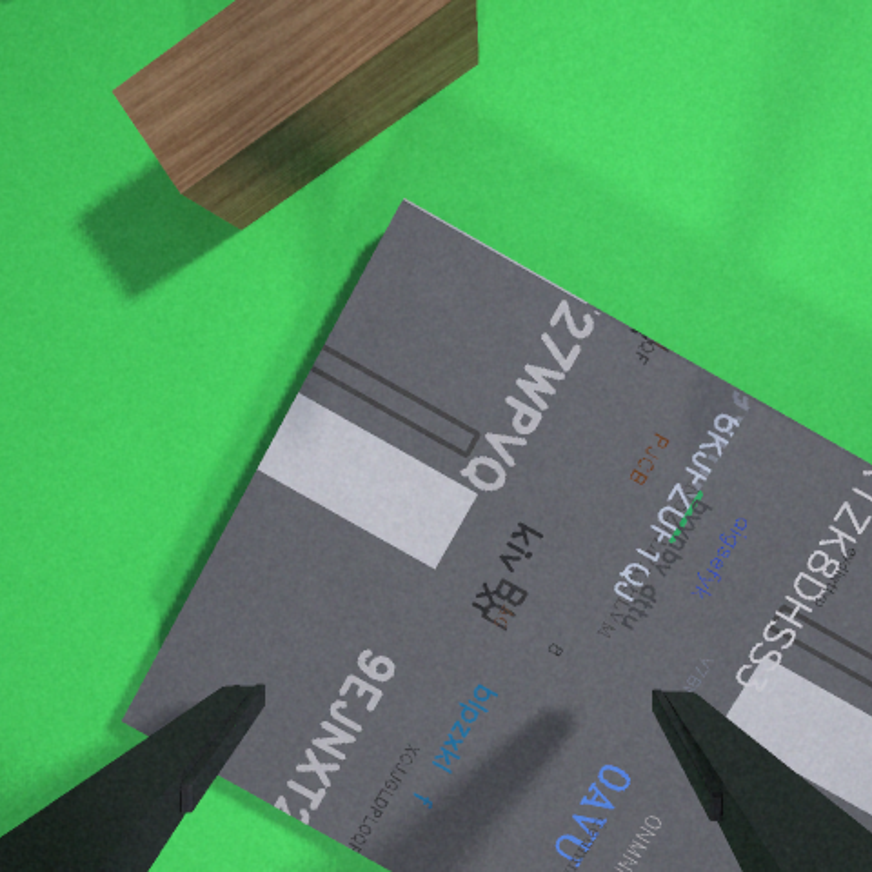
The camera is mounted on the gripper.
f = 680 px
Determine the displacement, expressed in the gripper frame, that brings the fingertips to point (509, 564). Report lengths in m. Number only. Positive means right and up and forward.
(0.012, 0.022, 0.028)

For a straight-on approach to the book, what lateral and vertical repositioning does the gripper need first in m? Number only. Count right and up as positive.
(0.031, 0.020)

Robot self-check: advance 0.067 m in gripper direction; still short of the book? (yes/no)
No.

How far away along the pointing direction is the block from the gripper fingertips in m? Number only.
0.008

